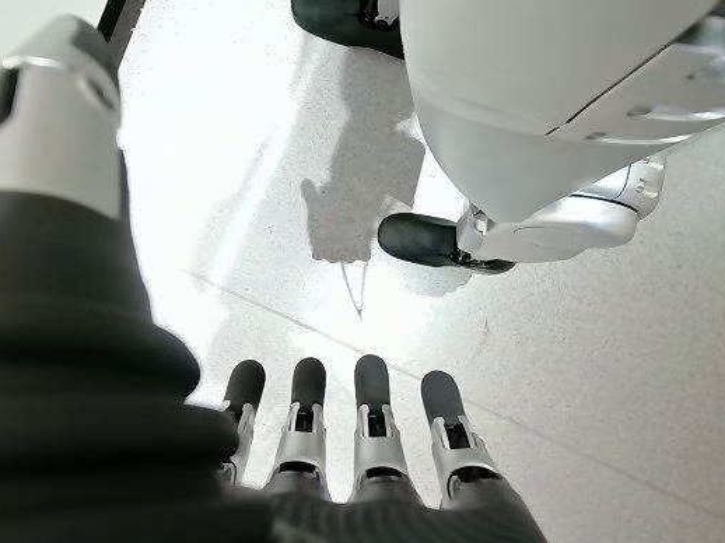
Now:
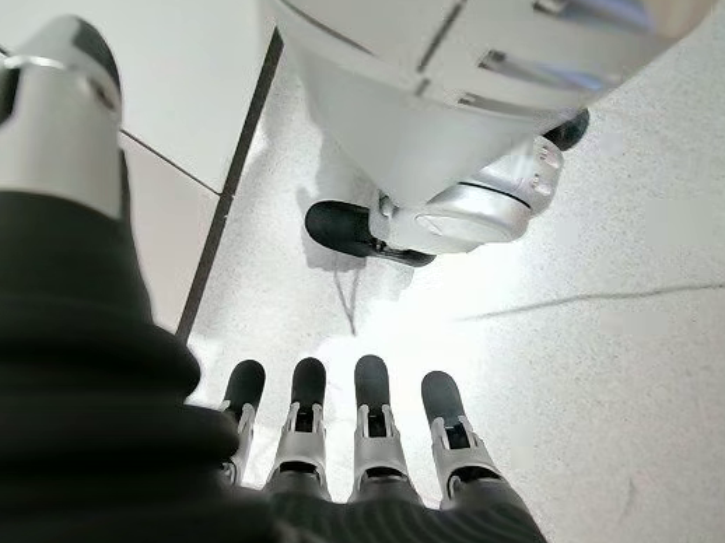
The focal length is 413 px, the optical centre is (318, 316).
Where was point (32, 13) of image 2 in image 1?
out of view
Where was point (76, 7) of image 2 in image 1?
out of view
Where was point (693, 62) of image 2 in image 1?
out of view
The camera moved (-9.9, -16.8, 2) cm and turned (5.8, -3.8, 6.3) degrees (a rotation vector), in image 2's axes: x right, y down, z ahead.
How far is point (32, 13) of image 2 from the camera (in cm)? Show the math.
Match in image 1: out of view, so can't triangulate
Depth by eye ~ 21.0 cm
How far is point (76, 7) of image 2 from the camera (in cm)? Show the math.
Match in image 1: out of view, so can't triangulate
Depth by eye ~ 23.1 cm
